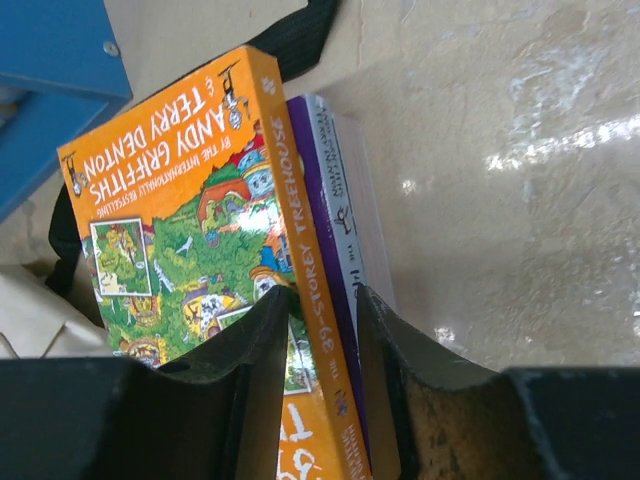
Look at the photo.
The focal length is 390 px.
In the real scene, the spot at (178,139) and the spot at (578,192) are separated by 0.163 metres, point to point.
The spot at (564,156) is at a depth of 0.151 metres.
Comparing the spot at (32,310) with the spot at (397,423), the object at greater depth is the spot at (32,310).
